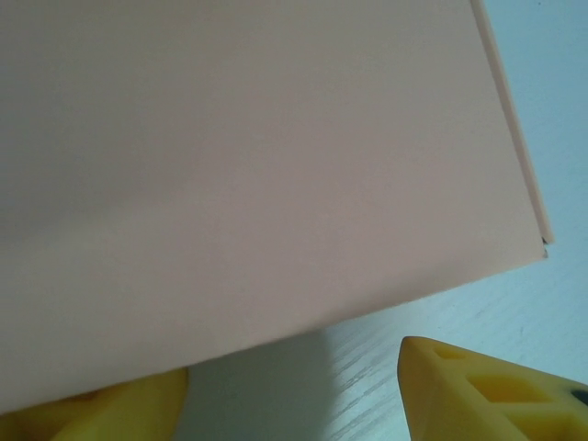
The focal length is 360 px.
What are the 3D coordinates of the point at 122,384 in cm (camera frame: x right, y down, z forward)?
(-3.0, 2.9, 6.4)

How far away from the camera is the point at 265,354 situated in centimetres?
10.3

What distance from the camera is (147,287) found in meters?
0.061

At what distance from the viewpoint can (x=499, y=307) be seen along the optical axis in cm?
13.6

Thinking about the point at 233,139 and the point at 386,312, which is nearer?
the point at 233,139

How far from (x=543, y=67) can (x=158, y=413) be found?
21.6 cm

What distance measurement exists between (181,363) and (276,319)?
1.8 centimetres

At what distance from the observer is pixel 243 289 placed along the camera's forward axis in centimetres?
6.4

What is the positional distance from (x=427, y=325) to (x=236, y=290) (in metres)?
0.084

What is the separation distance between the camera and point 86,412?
0.187 feet

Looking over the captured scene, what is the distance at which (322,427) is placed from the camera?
104 mm

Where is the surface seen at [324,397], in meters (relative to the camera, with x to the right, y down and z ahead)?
(0.010, 0.052, 0.106)

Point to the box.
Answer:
(258, 165)

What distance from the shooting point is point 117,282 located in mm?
60

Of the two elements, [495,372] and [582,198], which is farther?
[582,198]

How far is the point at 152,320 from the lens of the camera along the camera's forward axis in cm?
6.1

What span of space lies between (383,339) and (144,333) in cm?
7.9

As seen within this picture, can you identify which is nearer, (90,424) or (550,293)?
(90,424)
